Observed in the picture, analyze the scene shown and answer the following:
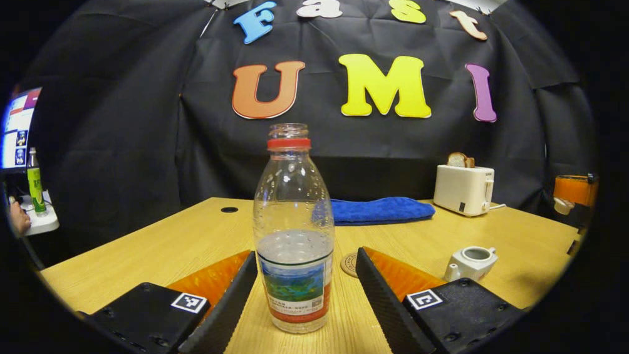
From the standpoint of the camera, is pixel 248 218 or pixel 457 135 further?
pixel 457 135

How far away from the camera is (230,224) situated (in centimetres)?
43.1

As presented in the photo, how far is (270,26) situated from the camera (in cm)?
65.1

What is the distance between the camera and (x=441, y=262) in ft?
0.808

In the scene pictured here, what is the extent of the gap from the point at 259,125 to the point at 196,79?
410 millimetres

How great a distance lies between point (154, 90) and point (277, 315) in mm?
874

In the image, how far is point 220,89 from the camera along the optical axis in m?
0.662

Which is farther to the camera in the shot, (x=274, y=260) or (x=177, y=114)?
(x=177, y=114)

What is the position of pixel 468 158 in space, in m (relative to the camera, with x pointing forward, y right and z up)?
(0.495, 0.492, 0.059)

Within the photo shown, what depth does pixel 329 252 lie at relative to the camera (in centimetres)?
11.9

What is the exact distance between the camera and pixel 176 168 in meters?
0.667

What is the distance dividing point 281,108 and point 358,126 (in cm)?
27.9

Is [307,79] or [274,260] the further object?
[307,79]

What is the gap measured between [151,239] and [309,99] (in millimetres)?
663

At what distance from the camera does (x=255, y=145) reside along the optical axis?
2.199ft

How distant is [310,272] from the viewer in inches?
4.36

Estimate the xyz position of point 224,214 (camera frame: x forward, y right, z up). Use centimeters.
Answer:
(50.1, -24.6, -12.0)

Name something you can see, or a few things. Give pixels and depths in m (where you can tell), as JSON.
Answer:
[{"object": "round coaster", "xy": [349, 264], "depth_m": 0.274}, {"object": "water bottle", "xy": [295, 236]}, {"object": "small white teapot", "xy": [472, 261]}, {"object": "folded blue towel", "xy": [383, 210], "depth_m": 0.496}, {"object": "white toaster", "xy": [463, 188], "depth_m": 0.458}, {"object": "desk", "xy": [178, 248], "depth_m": 0.275}]
